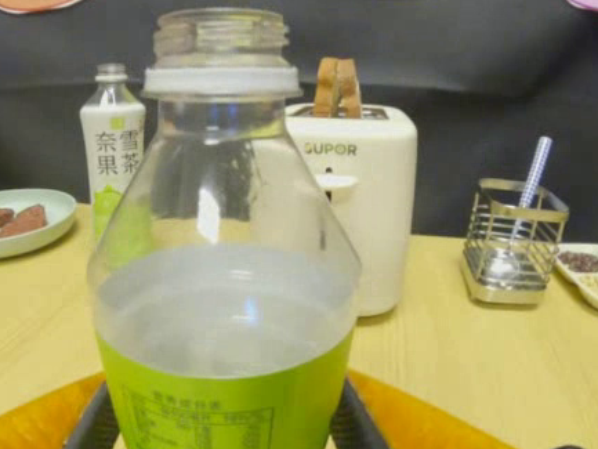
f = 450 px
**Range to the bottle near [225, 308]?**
I'd estimate 88 mm.

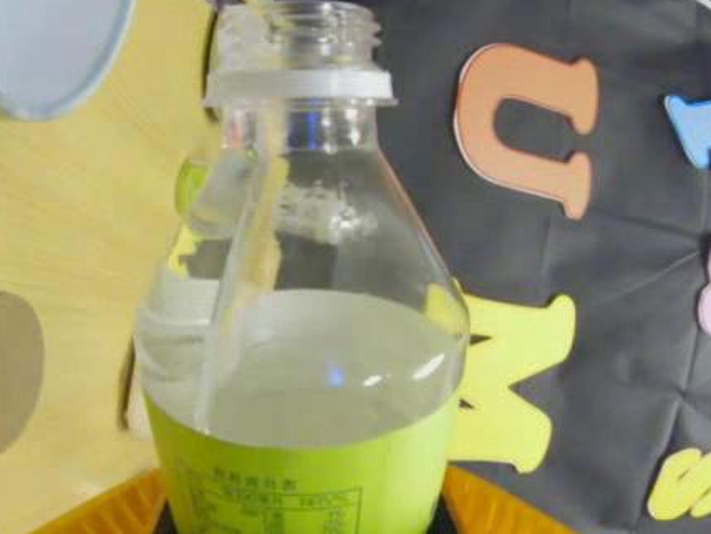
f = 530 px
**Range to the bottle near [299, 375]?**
I'd estimate 84 mm.

